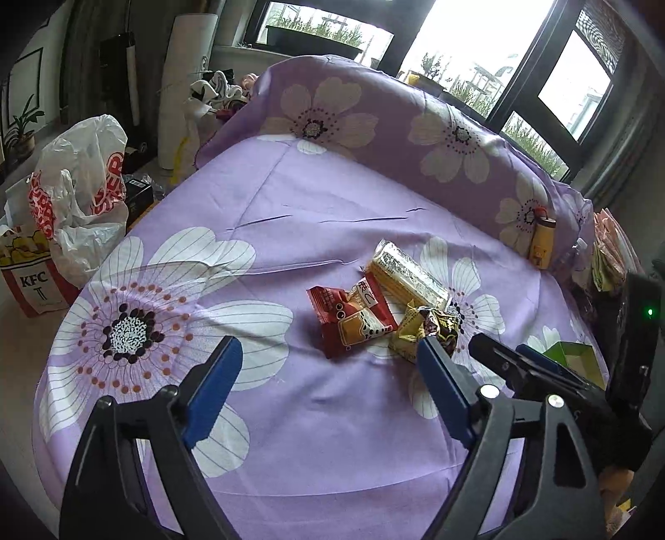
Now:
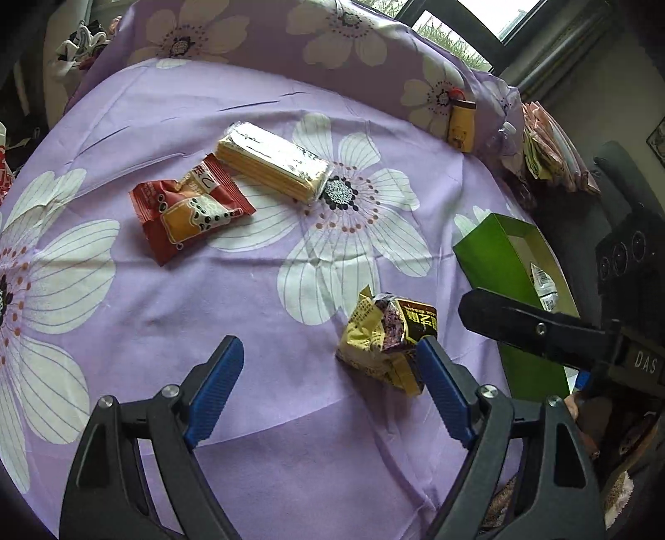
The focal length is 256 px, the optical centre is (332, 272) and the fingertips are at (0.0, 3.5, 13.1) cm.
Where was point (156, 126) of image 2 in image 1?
[317, 227]
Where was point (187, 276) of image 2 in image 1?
[350, 371]
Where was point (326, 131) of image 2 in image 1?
[444, 255]
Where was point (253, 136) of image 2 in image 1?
[398, 259]
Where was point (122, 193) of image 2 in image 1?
[295, 286]
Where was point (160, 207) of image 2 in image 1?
[337, 314]
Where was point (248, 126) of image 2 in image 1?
[392, 246]
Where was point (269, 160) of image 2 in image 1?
[410, 285]
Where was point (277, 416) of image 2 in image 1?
[394, 478]
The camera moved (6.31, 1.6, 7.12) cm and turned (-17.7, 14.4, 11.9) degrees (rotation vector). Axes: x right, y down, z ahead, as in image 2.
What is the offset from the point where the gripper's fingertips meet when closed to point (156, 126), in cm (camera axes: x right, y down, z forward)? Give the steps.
Match in image 1: (317, 227)
Lens distortion: too large to triangulate
Estimated depth: about 16.8 cm
Right of the camera: about -16.6 cm
Down from the camera: about -13.7 cm
Offset = (right, down, depth) - fingertips = (-16.6, -13.7, 16.8) - (0.0, 3.5, 13.1) = (-16.6, -17.2, 3.7) cm
Between the fingers? no
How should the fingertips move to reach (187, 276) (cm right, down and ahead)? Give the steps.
Match in image 1: (350, 371)
Lens distortion: too large to triangulate
Estimated depth: about 14.3 cm
Right of the camera: about -9.2 cm
Down from the camera: about 0.2 cm
Offset = (right, down, depth) - fingertips = (-9.2, 0.2, 14.3) - (0.0, 3.5, 13.1) = (-9.2, -3.3, 1.2) cm
Between the fingers? no
